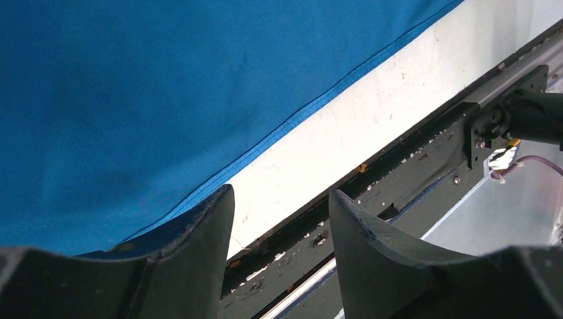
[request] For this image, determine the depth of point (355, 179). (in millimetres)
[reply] I'd say 276 millimetres.
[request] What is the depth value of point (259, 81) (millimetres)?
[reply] Its depth is about 195 millimetres.
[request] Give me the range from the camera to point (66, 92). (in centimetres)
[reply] About 14.2 centimetres from the camera.
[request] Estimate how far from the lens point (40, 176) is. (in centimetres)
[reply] It's about 14.5 centimetres away.
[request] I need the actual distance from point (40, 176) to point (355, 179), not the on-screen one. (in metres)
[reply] ~0.235 metres
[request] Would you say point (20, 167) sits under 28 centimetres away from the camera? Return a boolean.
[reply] true
